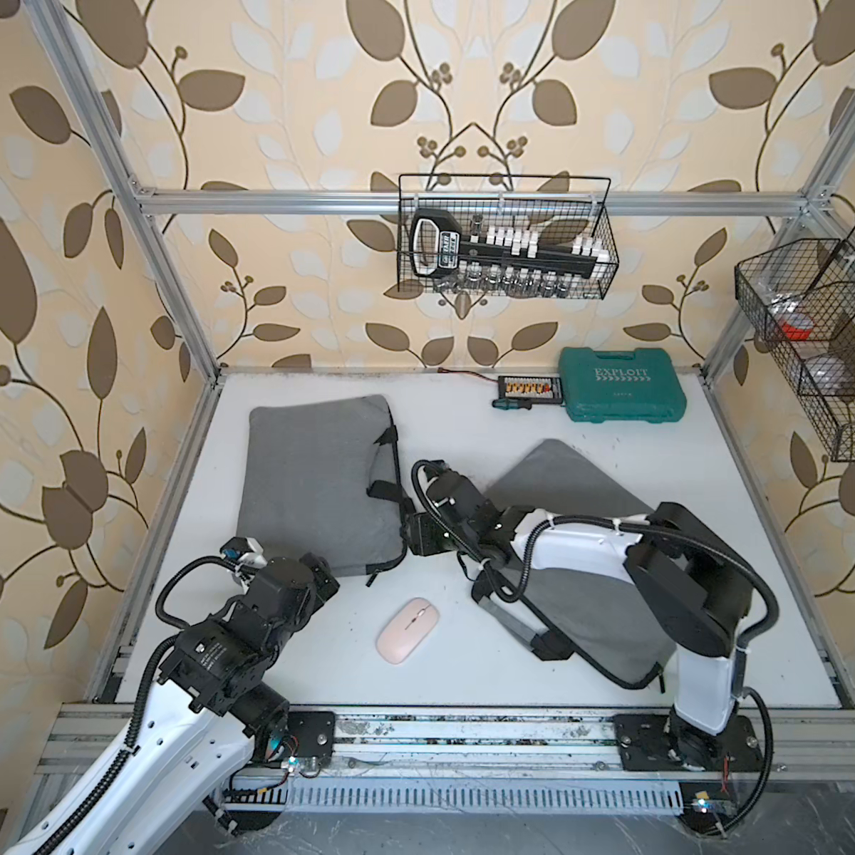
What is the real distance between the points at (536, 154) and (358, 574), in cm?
77.6
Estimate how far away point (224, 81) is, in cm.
81.3
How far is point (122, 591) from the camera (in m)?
0.943
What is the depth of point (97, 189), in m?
0.882
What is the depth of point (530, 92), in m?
0.817
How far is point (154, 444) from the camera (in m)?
1.012
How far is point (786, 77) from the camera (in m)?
0.801
